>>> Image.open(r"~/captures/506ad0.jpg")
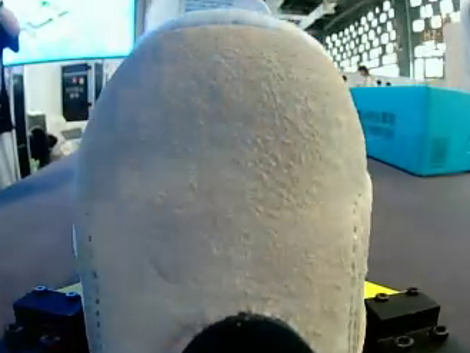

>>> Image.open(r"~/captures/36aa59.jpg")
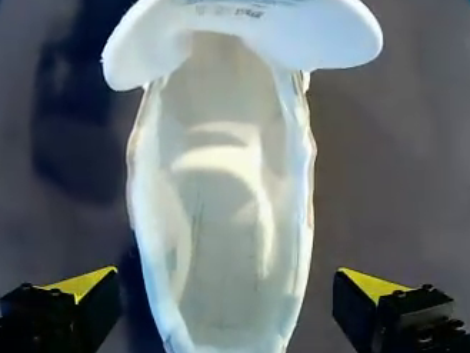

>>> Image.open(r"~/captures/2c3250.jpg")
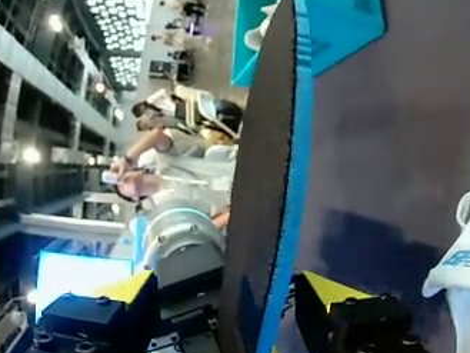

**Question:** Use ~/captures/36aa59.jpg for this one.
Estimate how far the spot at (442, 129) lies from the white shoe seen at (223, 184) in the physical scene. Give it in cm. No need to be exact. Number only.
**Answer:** 22

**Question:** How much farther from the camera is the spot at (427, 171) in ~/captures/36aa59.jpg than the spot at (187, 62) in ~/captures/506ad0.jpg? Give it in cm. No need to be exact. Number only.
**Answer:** 17

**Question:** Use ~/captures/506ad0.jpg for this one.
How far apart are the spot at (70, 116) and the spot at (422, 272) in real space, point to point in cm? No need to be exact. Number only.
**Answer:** 493

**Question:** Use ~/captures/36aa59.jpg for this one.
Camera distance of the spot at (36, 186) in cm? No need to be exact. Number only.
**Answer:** 21

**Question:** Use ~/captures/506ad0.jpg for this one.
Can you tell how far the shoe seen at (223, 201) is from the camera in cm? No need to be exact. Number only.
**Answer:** 6

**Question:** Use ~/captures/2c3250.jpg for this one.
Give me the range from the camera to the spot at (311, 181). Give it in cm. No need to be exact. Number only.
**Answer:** 58

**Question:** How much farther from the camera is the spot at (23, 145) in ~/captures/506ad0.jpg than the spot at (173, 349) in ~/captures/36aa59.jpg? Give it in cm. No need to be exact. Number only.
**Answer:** 226

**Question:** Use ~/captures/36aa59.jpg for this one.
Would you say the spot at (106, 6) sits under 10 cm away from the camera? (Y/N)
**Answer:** N

